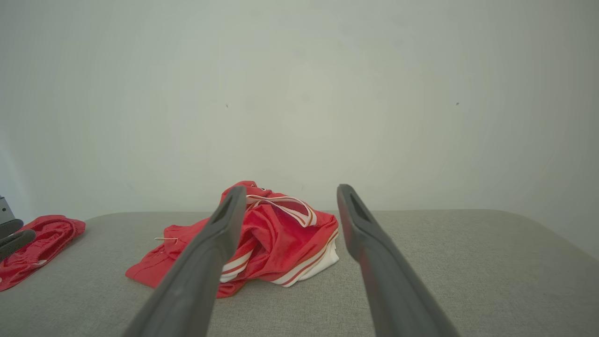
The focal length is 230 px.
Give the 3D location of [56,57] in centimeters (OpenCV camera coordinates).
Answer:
(-75.9, -40.0, 66.8)

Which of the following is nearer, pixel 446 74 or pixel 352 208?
pixel 352 208

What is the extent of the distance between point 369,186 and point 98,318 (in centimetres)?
57.7

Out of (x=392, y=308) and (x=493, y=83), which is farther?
(x=493, y=83)

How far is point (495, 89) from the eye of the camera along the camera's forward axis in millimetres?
490

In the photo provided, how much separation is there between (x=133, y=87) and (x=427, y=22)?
2.552ft

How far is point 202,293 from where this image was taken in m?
0.07

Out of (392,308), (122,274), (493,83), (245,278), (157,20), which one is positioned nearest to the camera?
(392,308)

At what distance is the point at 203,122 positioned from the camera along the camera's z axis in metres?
0.65

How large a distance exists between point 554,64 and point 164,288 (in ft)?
2.46

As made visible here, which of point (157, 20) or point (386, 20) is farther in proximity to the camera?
point (157, 20)

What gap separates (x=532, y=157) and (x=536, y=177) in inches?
2.00

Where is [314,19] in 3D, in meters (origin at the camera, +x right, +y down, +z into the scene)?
(0.032, -0.381, 0.519)

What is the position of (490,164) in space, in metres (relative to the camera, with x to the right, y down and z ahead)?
(0.454, -0.051, 0.539)

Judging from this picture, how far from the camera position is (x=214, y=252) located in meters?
0.08

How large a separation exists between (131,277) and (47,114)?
83.3 centimetres

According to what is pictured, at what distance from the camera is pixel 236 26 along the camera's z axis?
1.816 feet

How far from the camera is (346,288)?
286 mm

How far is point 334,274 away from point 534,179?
22.54 inches

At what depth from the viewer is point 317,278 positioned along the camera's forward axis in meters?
0.30

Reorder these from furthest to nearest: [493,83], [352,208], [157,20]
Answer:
[157,20], [493,83], [352,208]

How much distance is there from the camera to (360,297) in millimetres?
271

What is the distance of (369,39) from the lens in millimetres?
510
